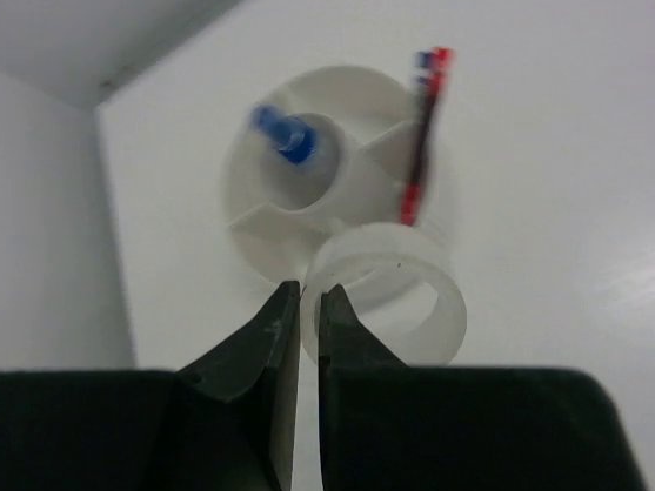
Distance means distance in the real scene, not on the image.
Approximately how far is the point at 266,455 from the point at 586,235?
0.281 m

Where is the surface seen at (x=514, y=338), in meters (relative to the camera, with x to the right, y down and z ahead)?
(0.121, 0.061, 0.297)

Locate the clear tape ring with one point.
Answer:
(391, 305)

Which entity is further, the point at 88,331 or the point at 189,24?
the point at 189,24

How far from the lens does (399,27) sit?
38.7cm

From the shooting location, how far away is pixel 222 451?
2.20 inches

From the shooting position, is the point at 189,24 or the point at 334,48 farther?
the point at 189,24

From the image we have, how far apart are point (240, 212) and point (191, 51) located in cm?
29.0

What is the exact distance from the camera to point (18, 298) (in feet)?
1.461

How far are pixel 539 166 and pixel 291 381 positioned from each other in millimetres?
267

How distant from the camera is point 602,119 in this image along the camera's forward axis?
0.986 feet

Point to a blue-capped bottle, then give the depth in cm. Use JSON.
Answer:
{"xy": [285, 136], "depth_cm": 24.4}

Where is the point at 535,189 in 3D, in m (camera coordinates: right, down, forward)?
(0.142, -0.038, 0.311)

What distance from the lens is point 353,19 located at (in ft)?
1.350

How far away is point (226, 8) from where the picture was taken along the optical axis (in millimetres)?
512

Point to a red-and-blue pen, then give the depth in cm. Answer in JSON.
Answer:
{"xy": [420, 129], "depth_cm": 25.7}

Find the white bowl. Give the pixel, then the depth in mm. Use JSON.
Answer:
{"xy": [258, 229], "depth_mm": 305}

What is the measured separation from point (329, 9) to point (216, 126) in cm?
15.5

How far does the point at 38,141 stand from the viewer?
53.7cm

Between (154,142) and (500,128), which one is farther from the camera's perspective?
(154,142)

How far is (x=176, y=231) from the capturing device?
454 millimetres
